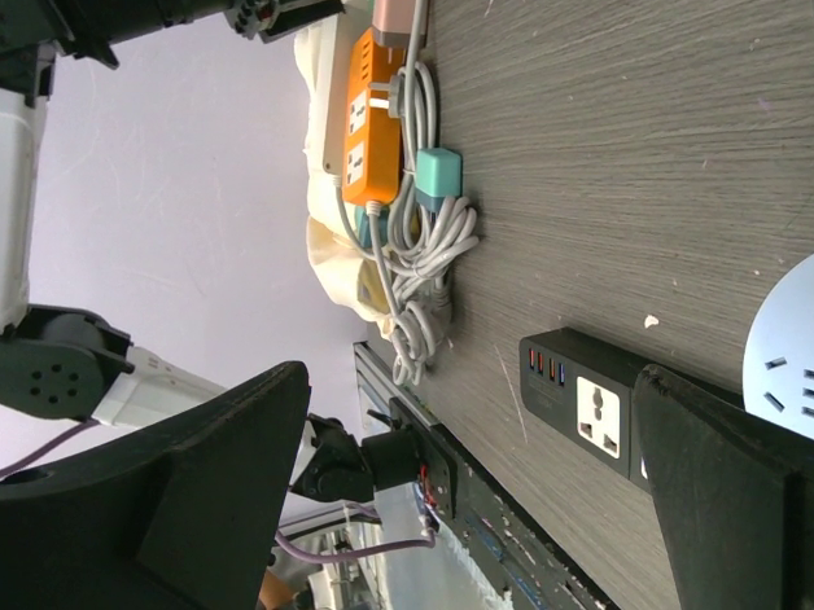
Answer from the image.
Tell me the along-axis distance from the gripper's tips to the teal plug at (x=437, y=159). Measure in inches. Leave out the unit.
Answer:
11.4
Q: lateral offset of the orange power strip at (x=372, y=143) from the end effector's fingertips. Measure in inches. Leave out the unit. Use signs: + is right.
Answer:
-3.5
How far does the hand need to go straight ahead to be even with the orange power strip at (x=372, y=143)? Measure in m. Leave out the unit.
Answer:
0.345
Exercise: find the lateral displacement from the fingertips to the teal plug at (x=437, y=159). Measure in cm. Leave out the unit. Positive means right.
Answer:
-2.8
